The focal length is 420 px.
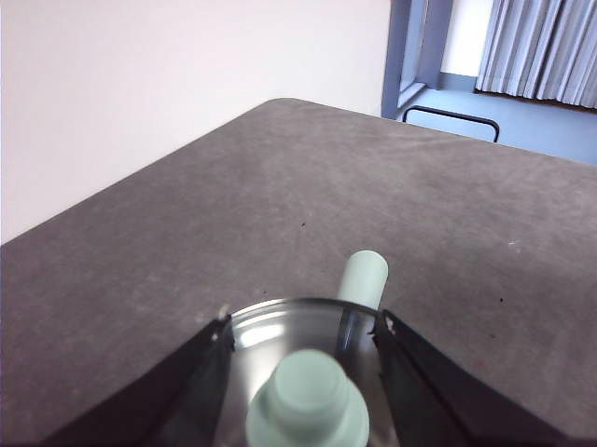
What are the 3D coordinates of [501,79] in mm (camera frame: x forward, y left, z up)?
(2709, -1245, 921)

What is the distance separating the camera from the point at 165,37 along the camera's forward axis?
620 mm

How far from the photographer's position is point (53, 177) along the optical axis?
0.54m

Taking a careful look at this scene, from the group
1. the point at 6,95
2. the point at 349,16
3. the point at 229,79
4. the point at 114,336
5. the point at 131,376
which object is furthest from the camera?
the point at 349,16

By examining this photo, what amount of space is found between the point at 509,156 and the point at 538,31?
2.31 m

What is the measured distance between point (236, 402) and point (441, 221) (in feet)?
1.28

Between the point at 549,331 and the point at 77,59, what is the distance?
0.61 m

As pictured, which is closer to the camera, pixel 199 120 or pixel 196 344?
pixel 196 344

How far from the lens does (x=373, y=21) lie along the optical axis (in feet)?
3.86

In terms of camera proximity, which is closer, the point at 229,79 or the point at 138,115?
the point at 138,115

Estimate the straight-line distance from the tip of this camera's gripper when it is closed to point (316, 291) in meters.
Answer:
0.33

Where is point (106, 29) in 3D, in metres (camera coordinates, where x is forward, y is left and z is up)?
(0.543, 0.253, 0.249)

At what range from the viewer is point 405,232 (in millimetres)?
528

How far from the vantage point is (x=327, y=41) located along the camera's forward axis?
3.290 ft

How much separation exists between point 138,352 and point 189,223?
193 mm

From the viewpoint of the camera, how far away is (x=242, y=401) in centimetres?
23.4

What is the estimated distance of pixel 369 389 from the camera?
9.32 inches

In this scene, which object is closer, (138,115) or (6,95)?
(6,95)

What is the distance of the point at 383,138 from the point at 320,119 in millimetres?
133

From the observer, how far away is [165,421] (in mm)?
78

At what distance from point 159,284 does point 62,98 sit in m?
0.27

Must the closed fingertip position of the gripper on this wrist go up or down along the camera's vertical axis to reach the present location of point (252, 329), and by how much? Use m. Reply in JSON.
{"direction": "down", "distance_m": 0.030}

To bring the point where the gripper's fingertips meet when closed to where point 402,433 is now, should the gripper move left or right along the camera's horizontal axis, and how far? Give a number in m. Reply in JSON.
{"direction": "right", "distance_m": 0.023}

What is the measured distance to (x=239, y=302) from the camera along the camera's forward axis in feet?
1.43

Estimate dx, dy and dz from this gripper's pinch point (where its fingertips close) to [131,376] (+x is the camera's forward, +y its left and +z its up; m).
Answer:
(0.244, 0.151, -0.102)

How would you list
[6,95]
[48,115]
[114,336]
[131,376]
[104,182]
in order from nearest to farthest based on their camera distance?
[131,376] → [114,336] → [6,95] → [48,115] → [104,182]

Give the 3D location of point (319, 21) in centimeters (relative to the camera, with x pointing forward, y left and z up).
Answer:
(94.6, -3.1, 45.0)
